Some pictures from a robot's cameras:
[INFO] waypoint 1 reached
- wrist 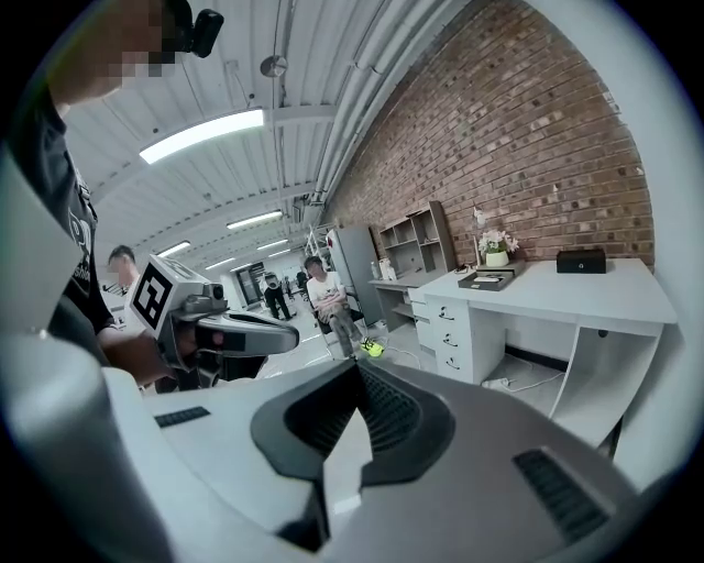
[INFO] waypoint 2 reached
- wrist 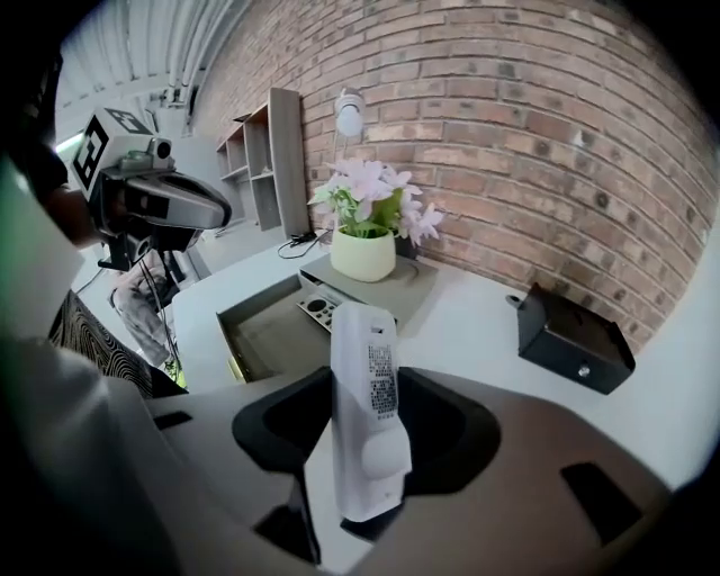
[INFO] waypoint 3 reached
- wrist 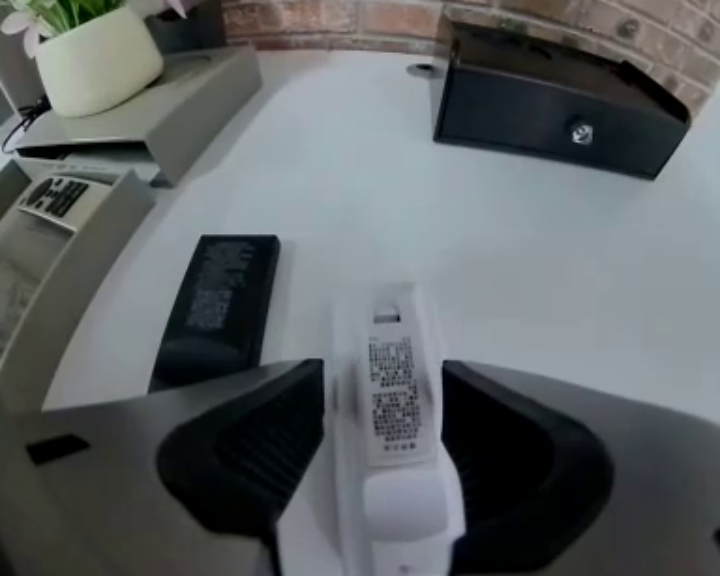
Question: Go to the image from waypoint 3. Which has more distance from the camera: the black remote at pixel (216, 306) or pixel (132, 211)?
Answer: pixel (132, 211)

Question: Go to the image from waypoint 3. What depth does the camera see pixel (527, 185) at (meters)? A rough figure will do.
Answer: 0.2

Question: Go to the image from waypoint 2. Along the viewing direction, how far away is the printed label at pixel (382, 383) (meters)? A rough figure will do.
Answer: 0.1

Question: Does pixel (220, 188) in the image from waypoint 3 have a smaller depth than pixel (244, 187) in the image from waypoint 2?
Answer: yes

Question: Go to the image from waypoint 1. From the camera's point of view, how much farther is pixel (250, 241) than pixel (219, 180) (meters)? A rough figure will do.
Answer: 2.1

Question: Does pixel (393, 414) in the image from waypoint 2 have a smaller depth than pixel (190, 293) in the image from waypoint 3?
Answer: yes

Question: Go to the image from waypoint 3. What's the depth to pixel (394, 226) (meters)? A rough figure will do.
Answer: 0.2

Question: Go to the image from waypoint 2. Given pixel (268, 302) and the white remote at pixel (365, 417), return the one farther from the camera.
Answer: pixel (268, 302)

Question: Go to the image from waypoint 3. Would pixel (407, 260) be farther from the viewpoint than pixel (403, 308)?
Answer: yes

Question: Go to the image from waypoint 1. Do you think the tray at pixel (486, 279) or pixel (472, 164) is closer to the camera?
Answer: tray at pixel (486, 279)

